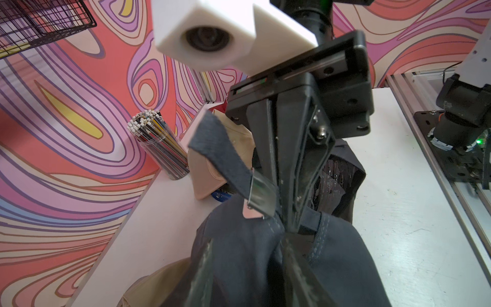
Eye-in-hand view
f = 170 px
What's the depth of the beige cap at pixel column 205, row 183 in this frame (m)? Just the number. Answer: 0.445
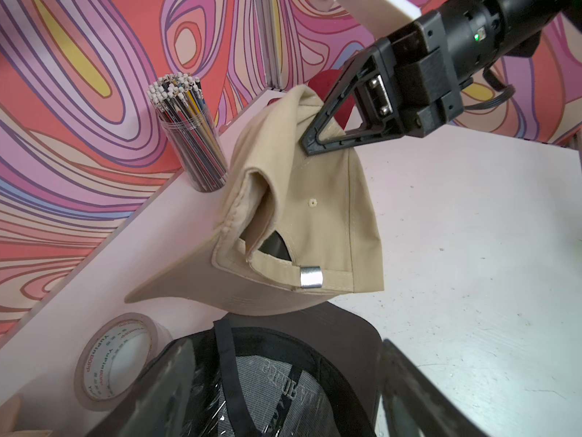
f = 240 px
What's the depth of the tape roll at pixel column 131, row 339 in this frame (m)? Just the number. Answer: 0.343
